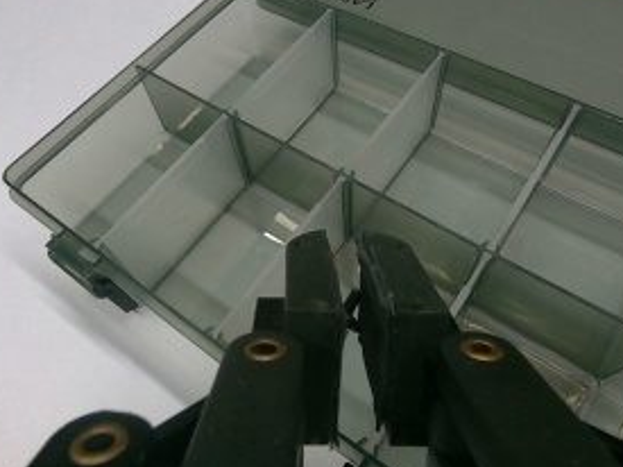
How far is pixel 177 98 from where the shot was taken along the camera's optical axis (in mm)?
182

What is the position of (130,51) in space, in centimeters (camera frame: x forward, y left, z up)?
(25.3, 9.4, 9.4)

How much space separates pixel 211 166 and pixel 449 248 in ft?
0.281

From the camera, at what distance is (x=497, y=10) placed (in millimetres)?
236

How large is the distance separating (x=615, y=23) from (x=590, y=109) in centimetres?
9.9

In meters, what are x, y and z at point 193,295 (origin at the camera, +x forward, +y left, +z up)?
(0.180, 0.043, -0.023)

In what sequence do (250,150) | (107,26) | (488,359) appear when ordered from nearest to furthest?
(488,359) < (250,150) < (107,26)

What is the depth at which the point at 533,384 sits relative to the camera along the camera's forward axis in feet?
0.205

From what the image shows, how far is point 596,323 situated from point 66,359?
0.554 ft

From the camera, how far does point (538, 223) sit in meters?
0.184

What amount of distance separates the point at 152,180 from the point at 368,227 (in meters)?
0.097

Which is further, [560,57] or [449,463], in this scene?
[560,57]

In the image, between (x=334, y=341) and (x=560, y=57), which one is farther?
(x=560, y=57)

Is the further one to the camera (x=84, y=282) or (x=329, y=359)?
(x=84, y=282)

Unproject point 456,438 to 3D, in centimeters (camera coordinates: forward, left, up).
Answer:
(6.7, -2.0, -2.8)

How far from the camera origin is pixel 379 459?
0.370 feet

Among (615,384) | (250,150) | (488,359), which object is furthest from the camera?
(250,150)

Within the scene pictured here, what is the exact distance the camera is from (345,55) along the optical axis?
0.682 ft

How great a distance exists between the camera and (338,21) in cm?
19.4

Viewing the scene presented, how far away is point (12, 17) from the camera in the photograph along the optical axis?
274 millimetres

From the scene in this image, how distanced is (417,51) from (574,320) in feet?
0.350

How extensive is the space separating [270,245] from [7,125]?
148mm

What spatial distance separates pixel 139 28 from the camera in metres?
0.261
